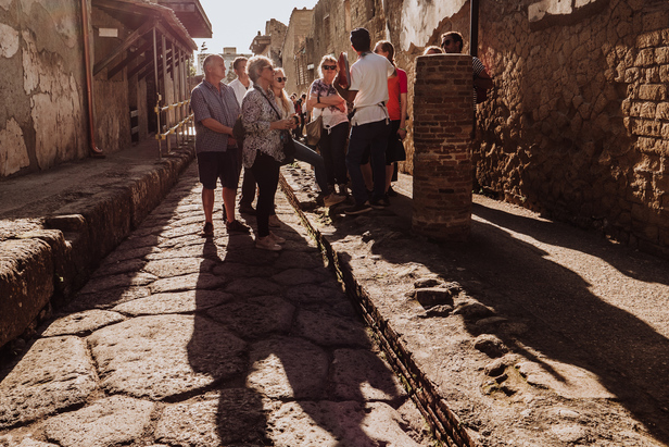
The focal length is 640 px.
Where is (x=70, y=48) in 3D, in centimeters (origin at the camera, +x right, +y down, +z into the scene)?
(-380, -251, 905)

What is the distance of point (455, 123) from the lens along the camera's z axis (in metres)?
4.63

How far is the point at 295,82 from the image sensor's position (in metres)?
30.7

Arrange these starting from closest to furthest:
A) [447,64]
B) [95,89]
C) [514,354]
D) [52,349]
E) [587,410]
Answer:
[587,410], [514,354], [52,349], [447,64], [95,89]

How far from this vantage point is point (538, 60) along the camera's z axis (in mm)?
5725

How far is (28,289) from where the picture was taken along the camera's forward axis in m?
3.21

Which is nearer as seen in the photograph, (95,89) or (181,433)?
(181,433)

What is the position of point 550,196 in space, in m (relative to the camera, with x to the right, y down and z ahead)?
(1.88, -0.24, 5.63)

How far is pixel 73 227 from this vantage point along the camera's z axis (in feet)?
13.9

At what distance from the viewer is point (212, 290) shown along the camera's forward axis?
4.01 meters

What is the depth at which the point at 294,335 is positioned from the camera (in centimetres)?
333

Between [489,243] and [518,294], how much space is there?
118 centimetres

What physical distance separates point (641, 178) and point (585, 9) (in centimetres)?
143

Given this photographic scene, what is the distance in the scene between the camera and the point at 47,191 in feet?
18.3

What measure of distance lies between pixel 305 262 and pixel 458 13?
4.34m

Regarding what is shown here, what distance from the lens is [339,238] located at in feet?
16.4

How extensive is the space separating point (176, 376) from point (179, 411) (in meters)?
0.32

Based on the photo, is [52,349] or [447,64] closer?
[52,349]

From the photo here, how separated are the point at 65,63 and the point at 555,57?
6610 millimetres

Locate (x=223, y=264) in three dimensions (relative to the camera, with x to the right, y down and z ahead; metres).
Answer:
(-0.81, 0.30, 4.61)

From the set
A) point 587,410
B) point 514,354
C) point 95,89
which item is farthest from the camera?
point 95,89

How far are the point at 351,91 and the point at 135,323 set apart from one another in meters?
2.95

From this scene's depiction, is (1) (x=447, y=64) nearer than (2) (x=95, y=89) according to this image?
Yes
